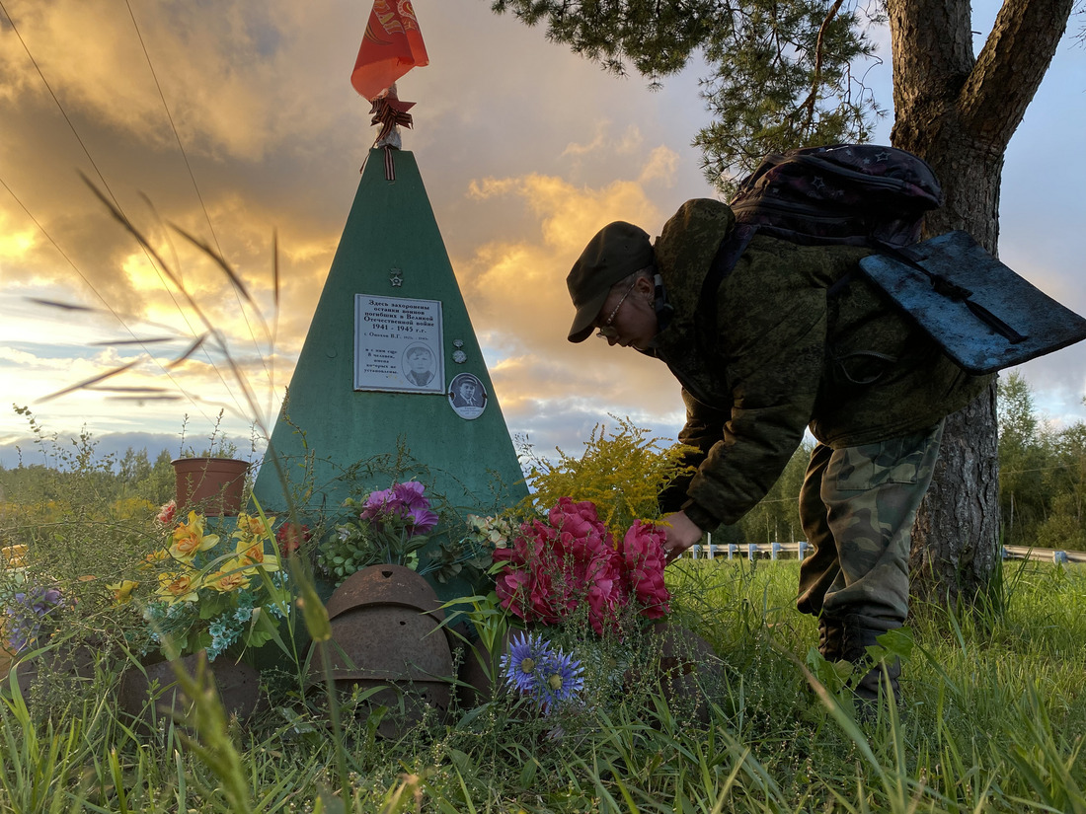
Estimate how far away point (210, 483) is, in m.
2.850
